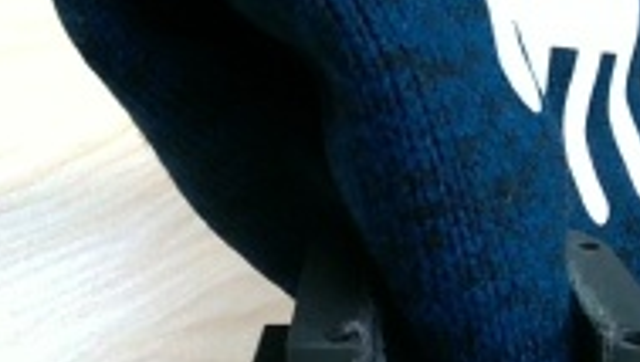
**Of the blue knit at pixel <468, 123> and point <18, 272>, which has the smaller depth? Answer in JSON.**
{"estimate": "blue knit at pixel <468, 123>"}

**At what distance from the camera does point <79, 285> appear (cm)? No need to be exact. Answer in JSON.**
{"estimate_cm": 28}

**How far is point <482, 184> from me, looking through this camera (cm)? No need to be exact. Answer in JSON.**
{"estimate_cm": 8}

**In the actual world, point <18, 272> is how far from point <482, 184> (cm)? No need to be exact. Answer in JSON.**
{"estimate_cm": 23}

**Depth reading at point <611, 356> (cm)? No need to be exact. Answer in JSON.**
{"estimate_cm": 7}

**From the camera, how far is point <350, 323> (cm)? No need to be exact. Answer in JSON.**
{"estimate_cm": 8}

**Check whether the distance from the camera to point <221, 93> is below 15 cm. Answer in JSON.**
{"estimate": true}

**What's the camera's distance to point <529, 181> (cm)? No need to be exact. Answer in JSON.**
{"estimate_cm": 8}

